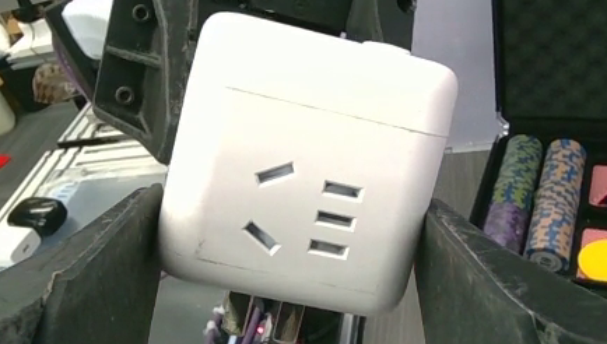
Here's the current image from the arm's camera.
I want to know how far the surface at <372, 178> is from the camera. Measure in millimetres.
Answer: approx. 124 mm
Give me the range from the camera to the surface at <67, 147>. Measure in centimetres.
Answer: approx. 101.3 cm
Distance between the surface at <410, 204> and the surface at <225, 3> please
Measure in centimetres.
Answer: approx. 14.0 cm
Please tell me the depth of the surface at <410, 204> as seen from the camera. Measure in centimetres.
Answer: approx. 12.6 cm
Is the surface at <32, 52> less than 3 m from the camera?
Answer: yes
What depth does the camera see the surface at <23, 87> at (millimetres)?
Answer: approx. 2841 mm
